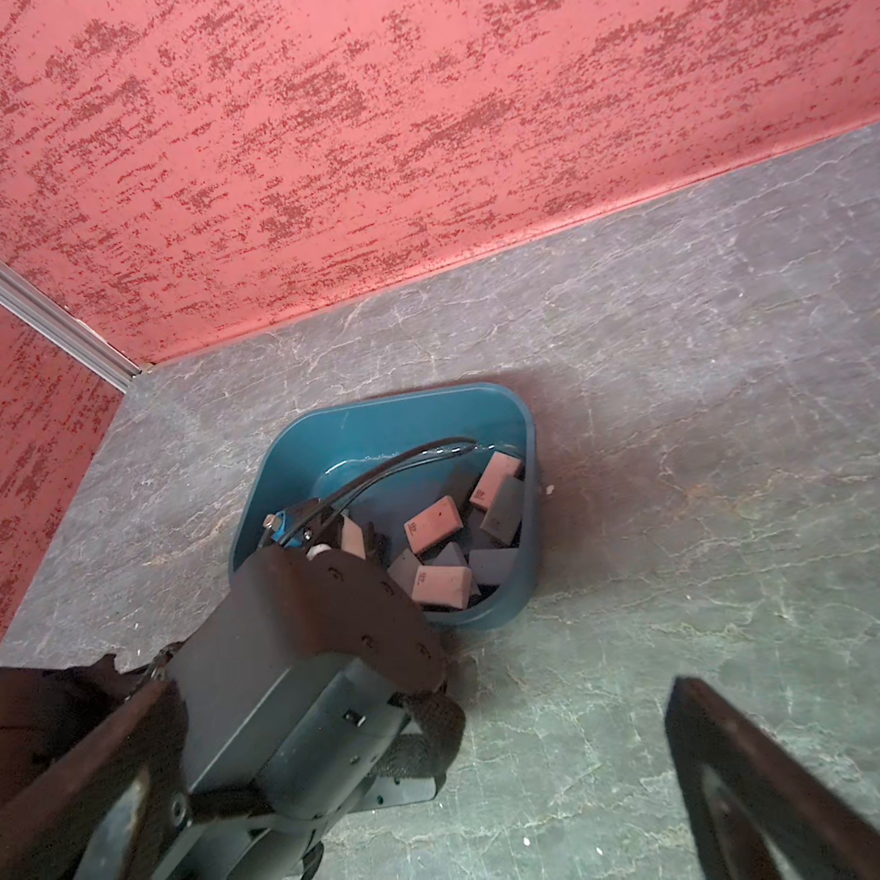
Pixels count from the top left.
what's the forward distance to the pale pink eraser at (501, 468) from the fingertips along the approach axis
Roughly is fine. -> About 27 centimetres.
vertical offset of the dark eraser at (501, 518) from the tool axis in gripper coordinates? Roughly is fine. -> Move the gripper 13 centimetres down.
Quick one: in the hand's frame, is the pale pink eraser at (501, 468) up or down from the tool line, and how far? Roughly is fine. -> It's 11 centimetres down.
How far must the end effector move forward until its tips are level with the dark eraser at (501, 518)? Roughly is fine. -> The dark eraser at (501, 518): 23 centimetres.
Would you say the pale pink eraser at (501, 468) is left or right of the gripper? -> Going by the photo, right.
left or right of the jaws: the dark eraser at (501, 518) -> I'd say right.
